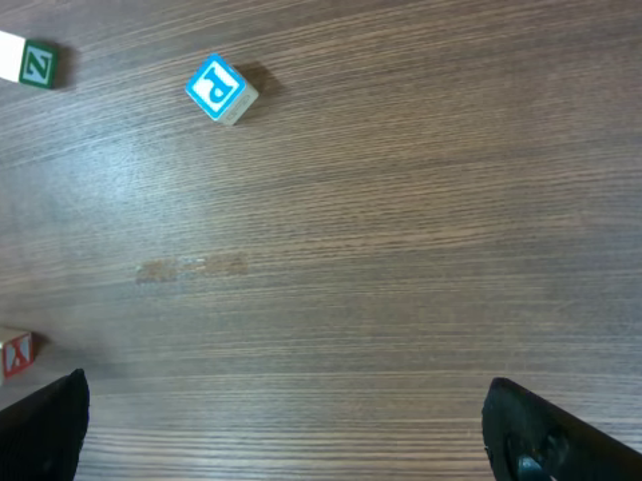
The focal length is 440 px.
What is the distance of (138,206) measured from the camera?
31.1 centimetres

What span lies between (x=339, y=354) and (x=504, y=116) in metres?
0.186

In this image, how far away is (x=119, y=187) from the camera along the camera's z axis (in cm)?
31.1

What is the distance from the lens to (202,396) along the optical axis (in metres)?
0.326

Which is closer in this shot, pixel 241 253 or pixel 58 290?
pixel 241 253

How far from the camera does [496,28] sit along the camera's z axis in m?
0.262

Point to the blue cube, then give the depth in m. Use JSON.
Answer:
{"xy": [218, 88], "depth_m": 0.260}

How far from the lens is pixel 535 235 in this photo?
27.6cm

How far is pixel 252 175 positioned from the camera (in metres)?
0.295

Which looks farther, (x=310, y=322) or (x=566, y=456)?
(x=310, y=322)

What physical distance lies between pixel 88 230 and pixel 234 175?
0.126m

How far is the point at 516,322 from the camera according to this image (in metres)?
0.285

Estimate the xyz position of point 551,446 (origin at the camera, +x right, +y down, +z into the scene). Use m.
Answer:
(0.038, 0.034, 0.075)

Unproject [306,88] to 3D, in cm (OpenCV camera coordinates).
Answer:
(-1.0, -9.9, 28.2)

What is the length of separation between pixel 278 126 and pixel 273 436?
0.225m

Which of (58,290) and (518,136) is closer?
(518,136)

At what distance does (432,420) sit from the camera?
0.302 metres

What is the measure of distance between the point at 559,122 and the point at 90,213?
32.4 cm
